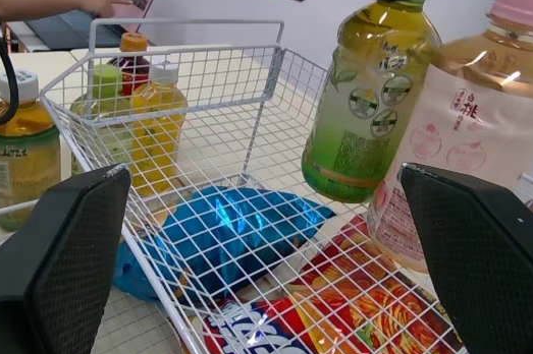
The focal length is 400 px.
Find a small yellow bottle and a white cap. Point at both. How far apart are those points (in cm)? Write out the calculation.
Small yellow bottle: at (157, 134), depth ≈ 41.0 cm
White cap: at (164, 71), depth ≈ 39.7 cm
Offset in the image plane ≈ 6.3 cm
Depth offset = 41.0 − 39.7 = 1.3 cm
Total distance = √(offset in the image plane² + depth offset²) = √(6.3² + 1.3²) = 6.4 cm
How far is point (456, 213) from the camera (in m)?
0.079
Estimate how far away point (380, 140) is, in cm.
23.6
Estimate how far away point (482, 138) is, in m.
0.179
